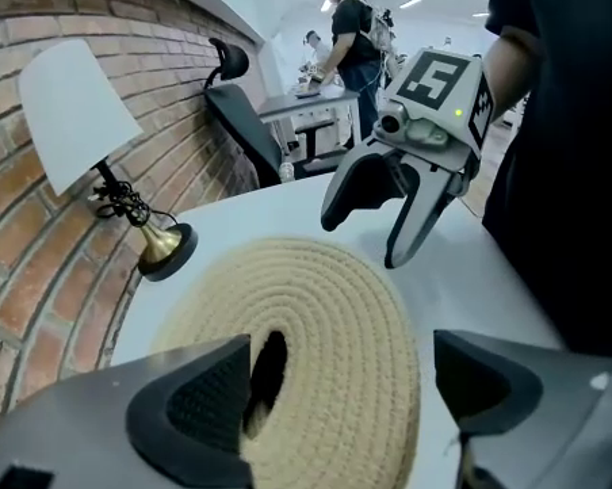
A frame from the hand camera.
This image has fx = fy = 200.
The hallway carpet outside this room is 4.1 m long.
Could you estimate how far the office chair at (243, 111) is from the camera? 80.8 centimetres.
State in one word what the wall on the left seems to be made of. Brick
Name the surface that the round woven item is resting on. A white tabletop
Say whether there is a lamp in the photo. Yes, there is.
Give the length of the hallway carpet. 4.1 m
Tell me the distance from the camera to the surface at (279, 126). 224.7 centimetres.
